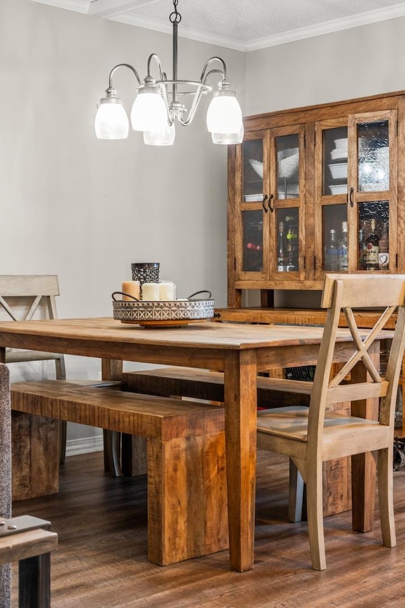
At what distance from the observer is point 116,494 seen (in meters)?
3.52

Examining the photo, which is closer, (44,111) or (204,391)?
(204,391)

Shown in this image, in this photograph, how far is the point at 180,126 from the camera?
508cm

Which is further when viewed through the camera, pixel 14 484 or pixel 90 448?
pixel 90 448

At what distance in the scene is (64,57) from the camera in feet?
14.5

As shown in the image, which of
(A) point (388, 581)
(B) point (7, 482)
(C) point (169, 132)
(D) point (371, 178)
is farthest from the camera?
(D) point (371, 178)

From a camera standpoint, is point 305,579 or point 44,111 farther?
point 44,111

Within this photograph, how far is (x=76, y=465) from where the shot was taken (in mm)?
4184

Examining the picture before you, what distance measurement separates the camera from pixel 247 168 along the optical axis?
499cm

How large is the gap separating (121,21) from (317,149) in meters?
1.38

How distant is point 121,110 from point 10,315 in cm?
142

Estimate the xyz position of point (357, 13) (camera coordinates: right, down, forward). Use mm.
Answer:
(910, -1707, 4680)

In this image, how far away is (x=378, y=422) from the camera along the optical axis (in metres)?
2.79

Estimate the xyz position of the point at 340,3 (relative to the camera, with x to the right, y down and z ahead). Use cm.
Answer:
(78, -170, 451)

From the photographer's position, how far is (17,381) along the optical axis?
14.0 feet

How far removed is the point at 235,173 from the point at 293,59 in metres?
0.85

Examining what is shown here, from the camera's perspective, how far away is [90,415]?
2941 mm

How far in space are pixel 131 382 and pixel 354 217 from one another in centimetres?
157

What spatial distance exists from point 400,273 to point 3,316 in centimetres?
212

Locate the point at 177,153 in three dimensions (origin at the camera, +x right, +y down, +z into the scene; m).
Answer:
(-0.16, -0.96, 5.07)

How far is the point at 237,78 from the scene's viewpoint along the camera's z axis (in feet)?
17.7

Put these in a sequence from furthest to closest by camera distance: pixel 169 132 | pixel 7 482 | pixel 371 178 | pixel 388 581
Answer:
pixel 371 178 → pixel 169 132 → pixel 388 581 → pixel 7 482

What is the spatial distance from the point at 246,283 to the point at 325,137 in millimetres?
1013
